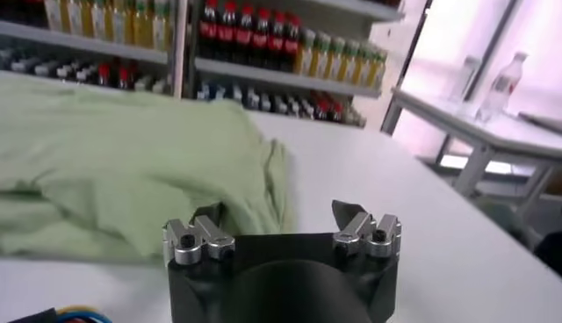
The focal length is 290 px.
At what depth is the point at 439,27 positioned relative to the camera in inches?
71.70

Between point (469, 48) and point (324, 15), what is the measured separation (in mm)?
1303

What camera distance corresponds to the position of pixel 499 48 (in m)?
1.89

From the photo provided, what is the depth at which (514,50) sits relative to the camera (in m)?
1.91

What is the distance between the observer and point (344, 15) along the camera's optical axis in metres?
1.21

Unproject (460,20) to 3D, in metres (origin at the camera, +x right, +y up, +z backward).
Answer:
(1.127, 0.907, -1.820)

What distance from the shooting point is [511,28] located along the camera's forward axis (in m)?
1.83

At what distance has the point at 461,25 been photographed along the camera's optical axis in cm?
183.4

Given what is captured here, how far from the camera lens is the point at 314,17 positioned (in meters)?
1.20

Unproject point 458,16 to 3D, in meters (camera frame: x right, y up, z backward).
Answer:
(1.107, 0.928, -1.806)

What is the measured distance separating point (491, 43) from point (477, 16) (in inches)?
8.39

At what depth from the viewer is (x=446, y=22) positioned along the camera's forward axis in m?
1.81
